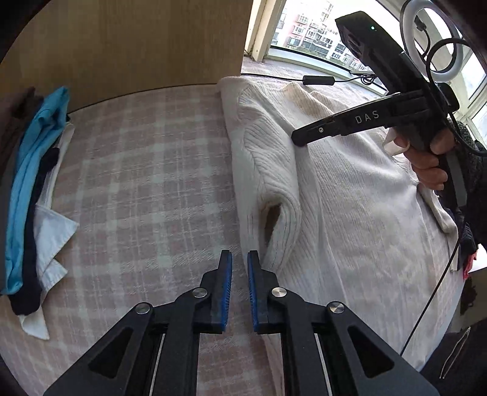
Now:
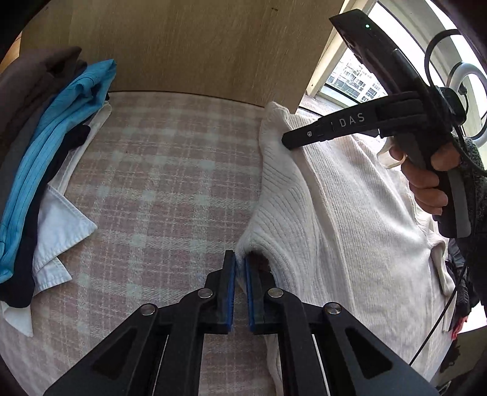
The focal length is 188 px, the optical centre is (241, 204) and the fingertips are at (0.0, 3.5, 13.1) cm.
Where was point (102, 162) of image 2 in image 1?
[75, 172]
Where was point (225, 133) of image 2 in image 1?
[172, 116]
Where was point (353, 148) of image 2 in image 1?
[304, 98]
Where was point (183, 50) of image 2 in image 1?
[121, 56]
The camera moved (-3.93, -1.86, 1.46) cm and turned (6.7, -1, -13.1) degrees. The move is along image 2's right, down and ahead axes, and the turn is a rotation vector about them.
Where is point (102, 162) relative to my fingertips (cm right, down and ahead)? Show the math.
Same point in image 1: (75, 172)
Lens distortion: too large to triangulate
Depth: about 14.1 cm
Right of the camera: about -13.3 cm
Down from the camera: about -4.1 cm
From the fingertips = (right, down, depth) - fingertips = (-13.3, -4.1, 14.1) - (0.0, 3.5, 13.1) = (-13.3, -7.6, 1.0) cm
Between the fingers? no
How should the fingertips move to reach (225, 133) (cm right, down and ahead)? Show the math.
Same point in image 1: (172, 116)
Lens distortion: too large to triangulate
Depth: about 19.5 cm
Right of the camera: about -1.7 cm
Down from the camera: about -7.8 cm
From the fingertips = (right, down, depth) - fingertips = (-1.7, -7.8, 19.5) - (0.0, 3.5, 13.1) = (-1.7, -11.3, 6.4) cm
Between the fingers? no
